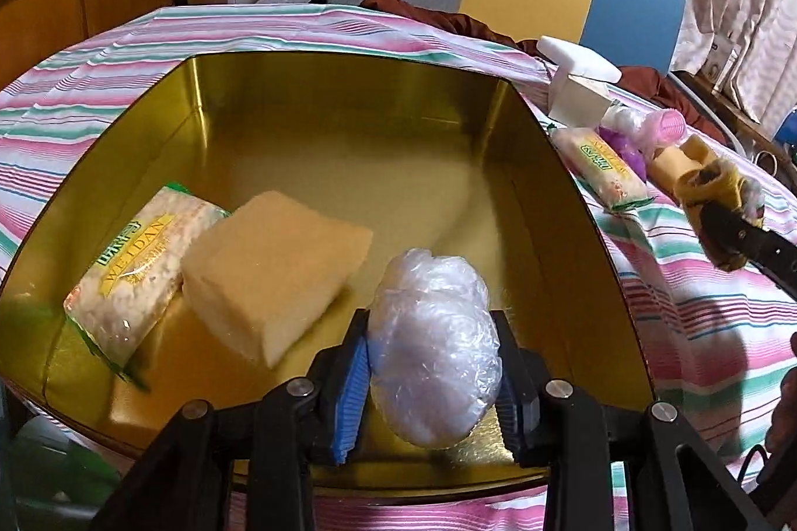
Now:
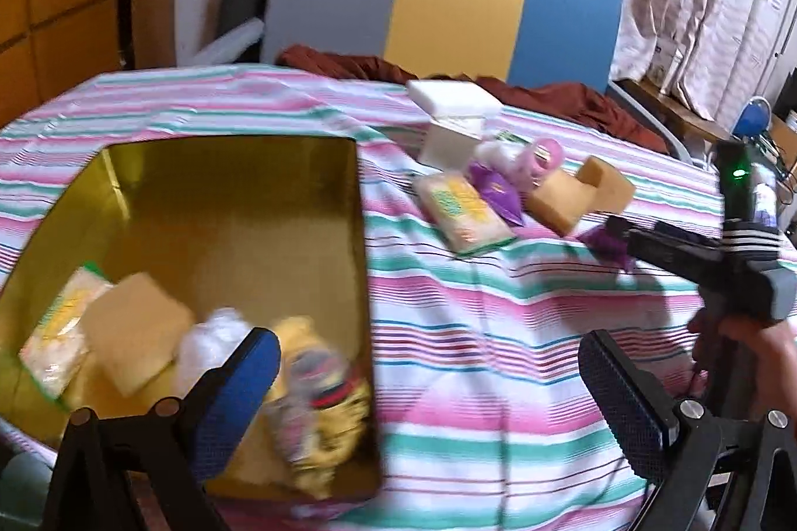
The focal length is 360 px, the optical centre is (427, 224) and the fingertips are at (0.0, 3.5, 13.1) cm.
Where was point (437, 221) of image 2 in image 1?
[583, 174]
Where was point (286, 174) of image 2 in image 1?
[415, 109]
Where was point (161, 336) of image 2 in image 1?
[323, 268]
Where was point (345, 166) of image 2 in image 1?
[491, 106]
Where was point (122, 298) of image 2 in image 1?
[252, 217]
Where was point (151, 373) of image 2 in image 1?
[307, 322]
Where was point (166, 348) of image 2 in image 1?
[330, 284]
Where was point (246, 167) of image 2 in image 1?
[366, 97]
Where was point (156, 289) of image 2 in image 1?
[300, 207]
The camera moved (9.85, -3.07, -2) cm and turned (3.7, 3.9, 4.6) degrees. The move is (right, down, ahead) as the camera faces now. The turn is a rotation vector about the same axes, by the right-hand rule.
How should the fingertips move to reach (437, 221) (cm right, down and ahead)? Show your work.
In image 1: (583, 174)
Lens distortion: too large to triangulate
Estimated depth: about 30.4 cm
Right of the camera = (x - centre x) * depth / focal length = (437 - 427) * 30.4 / 360 = 0.8 cm
Down from the camera = (y - centre y) * depth / focal length = (221 - 224) * 30.4 / 360 = -0.3 cm
Offset = (right, down, depth) - fingertips = (0.8, -0.3, 30.4) - (0.0, 3.5, 13.1) = (0.8, -3.8, 17.3) cm
Would the fingertips close on that exact spot? no
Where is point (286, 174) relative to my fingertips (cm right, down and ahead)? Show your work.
In image 1: (415, 109)
Lens distortion: too large to triangulate
Estimated depth: about 31.4 cm
Right of the camera: about -13.1 cm
Down from the camera: about -4.7 cm
Offset = (right, down, depth) - fingertips = (-13.1, -4.7, 31.4) - (0.0, 3.5, 13.1) = (-13.1, -8.2, 18.3) cm
Would the fingertips close on that exact spot? no
